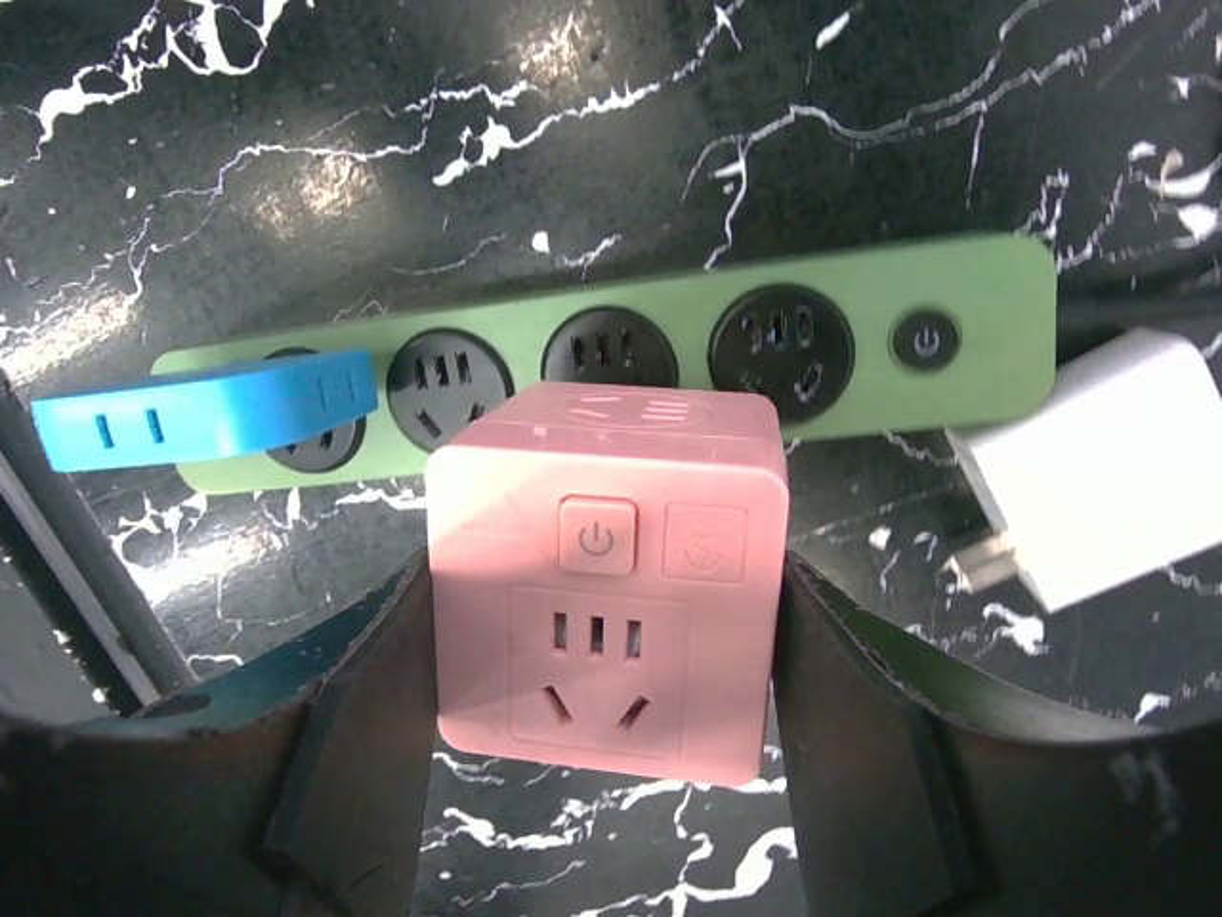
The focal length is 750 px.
Q1. If you removed whichever of the blue plug block at (239, 409) or the green power strip is further right in the image, which would remain?
A1. the blue plug block

Q2. If a tool sweeps the blue plug block at (239, 409) leftward in the camera image, does the blue plug block at (239, 409) get closer to the green power strip?
A2. no

